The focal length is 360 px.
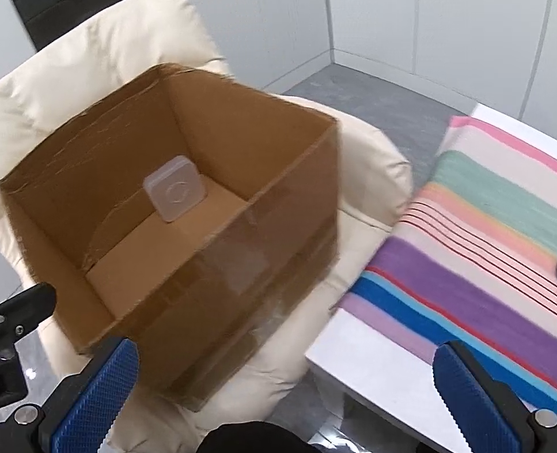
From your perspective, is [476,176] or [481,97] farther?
[481,97]

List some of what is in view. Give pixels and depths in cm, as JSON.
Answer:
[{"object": "white table", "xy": [373, 364], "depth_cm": 33.5}, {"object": "striped cloth", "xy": [500, 249], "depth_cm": 38.2}]

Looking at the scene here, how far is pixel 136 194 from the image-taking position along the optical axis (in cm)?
52.4

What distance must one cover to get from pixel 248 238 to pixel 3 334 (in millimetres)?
187

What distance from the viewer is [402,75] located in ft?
4.357

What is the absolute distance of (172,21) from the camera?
506mm

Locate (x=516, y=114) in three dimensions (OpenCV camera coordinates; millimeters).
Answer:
(858, -412, 1033)

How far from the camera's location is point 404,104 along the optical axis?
129.8 cm

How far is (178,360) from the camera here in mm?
276

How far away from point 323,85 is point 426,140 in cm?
53.7

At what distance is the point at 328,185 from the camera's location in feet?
1.079

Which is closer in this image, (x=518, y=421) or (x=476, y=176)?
(x=518, y=421)

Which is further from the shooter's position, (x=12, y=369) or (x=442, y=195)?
(x=442, y=195)

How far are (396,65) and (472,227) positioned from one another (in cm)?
115.5

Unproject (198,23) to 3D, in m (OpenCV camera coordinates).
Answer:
(-0.138, -0.350, 0.532)

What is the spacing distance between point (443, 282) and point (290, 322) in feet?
0.622

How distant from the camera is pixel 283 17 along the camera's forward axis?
1214mm

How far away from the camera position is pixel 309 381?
0.768 meters
